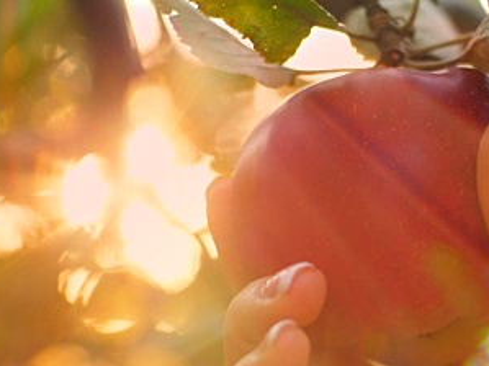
Q: how far away is the red apple near (375, 209) from the camera in this shot
A rough figure will do.
A: Maybe 39 cm.
